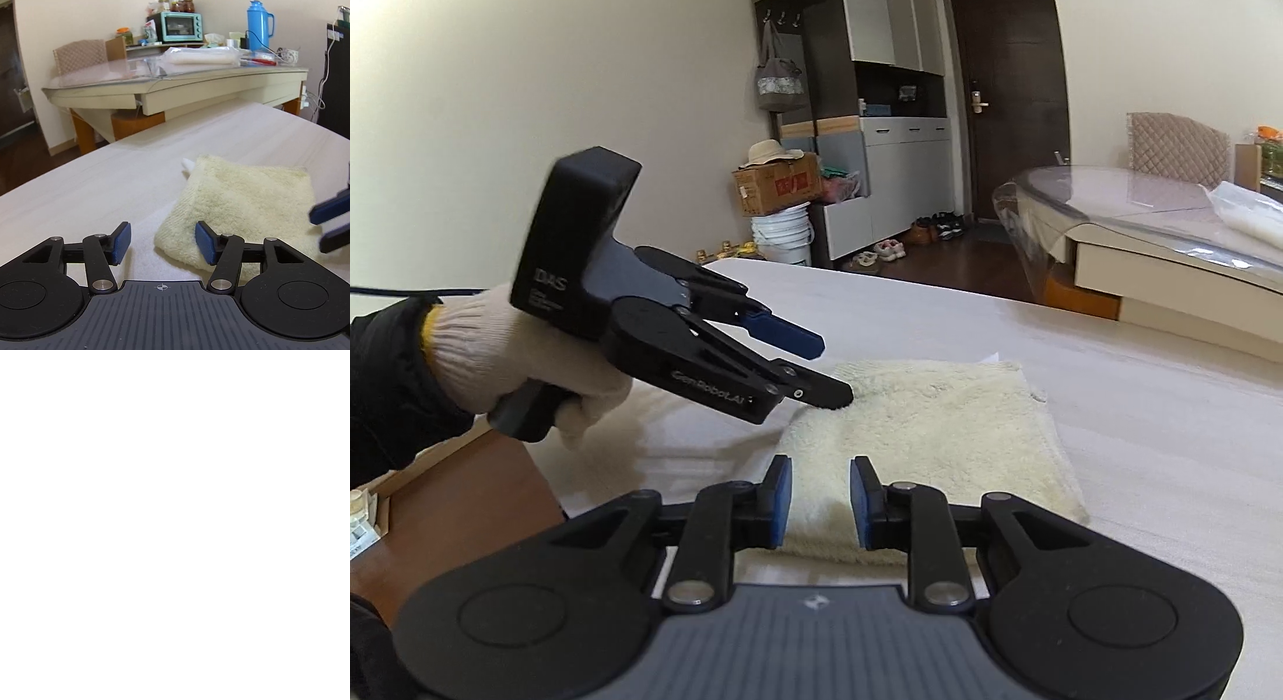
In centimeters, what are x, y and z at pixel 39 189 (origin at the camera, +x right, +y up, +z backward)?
(-18.8, -2.0, -23.5)

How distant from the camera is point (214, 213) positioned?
170 mm

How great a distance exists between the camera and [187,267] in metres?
0.148

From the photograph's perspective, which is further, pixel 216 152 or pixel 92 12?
pixel 92 12

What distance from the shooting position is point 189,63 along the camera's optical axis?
44.3 centimetres

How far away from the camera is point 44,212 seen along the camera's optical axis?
0.660 ft

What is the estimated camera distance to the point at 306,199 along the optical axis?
0.181 metres

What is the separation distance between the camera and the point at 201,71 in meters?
0.357

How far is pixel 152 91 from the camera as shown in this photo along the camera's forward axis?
0.316 meters

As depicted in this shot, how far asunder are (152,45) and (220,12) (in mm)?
686

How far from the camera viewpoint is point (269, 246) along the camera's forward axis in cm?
8.7

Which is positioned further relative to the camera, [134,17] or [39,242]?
[134,17]

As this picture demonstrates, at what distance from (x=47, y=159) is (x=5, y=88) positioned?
5.527ft

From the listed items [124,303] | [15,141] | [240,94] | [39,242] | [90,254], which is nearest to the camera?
[124,303]

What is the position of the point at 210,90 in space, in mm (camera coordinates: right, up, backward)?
(77, 181, -400)

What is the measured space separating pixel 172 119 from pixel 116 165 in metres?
0.173

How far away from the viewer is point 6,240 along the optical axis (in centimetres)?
16.1

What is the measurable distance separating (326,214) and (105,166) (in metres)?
0.271

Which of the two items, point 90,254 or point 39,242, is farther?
point 39,242

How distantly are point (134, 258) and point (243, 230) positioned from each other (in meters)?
0.094

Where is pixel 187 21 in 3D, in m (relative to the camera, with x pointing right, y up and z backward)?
(0.141, 1.404, -1.445)

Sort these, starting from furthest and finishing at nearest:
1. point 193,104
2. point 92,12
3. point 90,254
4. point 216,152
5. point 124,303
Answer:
point 92,12
point 193,104
point 216,152
point 90,254
point 124,303

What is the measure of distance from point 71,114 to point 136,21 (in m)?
1.277
